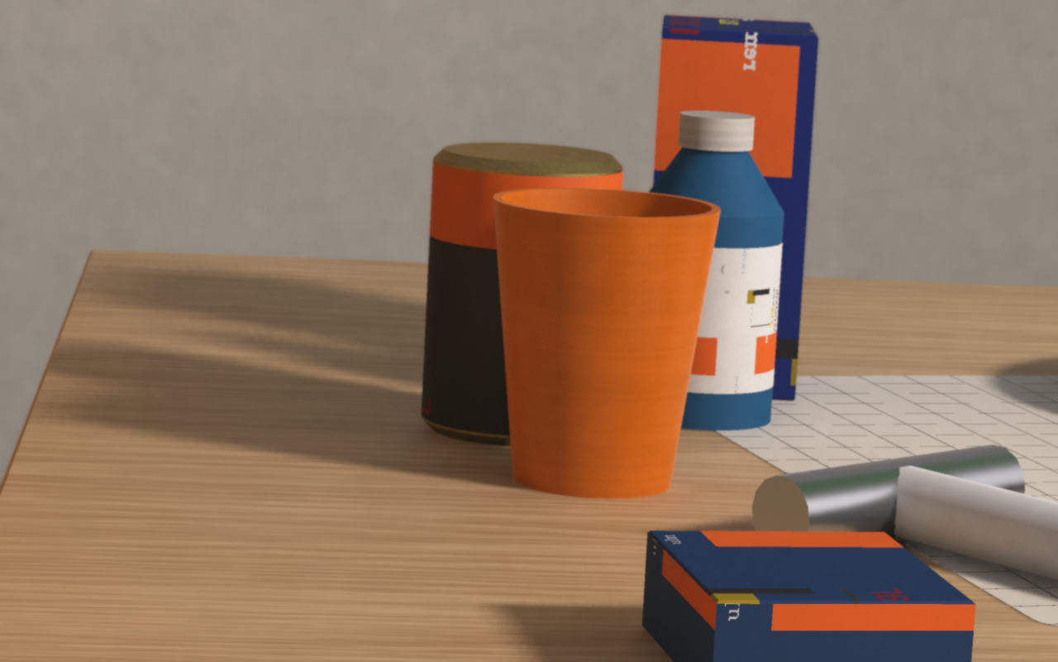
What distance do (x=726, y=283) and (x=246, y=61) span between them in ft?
10.119

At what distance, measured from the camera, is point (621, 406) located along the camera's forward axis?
114.0cm

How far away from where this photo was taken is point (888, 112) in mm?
4649

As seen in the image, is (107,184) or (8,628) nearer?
(8,628)

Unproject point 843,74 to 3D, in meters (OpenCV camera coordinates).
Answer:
(0.452, -0.369, 4.613)

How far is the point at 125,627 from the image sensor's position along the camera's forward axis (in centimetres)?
94.1

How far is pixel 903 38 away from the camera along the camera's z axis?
4636mm

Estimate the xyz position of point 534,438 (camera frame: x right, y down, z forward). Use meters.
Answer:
(0.002, 0.038, 1.152)

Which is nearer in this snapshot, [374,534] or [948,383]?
[374,534]

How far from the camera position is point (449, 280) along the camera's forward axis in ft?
4.042

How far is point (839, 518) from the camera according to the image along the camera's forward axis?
1.073m

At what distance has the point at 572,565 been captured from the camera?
1046mm

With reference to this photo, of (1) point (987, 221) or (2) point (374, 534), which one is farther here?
(1) point (987, 221)

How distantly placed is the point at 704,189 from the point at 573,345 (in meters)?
0.162

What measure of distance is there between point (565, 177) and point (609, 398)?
0.113 m

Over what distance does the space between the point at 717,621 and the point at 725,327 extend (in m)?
0.402

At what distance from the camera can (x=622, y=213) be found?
1.198m

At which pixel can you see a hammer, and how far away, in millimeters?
[923,506], 1083 millimeters
